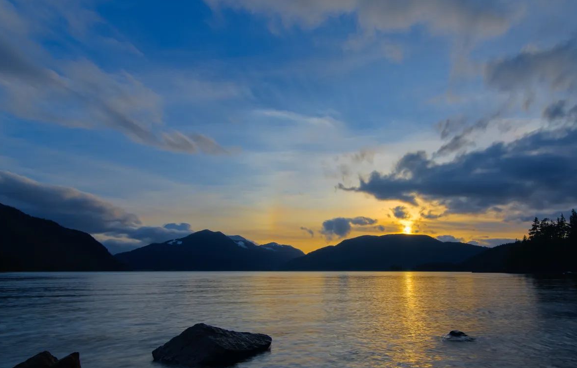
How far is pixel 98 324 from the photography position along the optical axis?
129 feet

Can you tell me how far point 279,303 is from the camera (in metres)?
61.6

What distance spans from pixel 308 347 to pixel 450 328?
1588 cm

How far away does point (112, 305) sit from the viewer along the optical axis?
5968 centimetres

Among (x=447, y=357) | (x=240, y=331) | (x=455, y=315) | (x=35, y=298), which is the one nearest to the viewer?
(x=447, y=357)

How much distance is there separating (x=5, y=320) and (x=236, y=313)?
26.2 m

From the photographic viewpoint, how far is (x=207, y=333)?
2539cm

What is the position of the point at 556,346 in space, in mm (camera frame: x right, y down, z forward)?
(19659, 12009, 26332)

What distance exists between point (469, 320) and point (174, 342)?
3123cm

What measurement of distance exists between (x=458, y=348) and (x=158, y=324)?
29215mm

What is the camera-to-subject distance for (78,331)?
117 feet

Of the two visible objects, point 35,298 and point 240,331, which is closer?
point 240,331

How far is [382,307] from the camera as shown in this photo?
178ft

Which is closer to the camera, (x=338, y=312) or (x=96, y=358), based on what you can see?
(x=96, y=358)

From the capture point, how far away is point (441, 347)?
26.7 m

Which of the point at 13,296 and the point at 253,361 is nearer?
the point at 253,361

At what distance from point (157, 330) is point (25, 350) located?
34.4 ft

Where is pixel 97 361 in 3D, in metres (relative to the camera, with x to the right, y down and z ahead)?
(-12.56, 11.74, 24.46)

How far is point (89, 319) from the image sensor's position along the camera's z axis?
144 feet

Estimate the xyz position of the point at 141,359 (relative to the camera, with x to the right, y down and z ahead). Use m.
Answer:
(-9.75, 11.73, 24.64)

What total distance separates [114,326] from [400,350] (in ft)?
93.4

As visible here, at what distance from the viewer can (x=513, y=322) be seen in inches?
1473

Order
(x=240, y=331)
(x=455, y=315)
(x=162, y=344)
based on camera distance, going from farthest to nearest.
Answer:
(x=455, y=315)
(x=240, y=331)
(x=162, y=344)
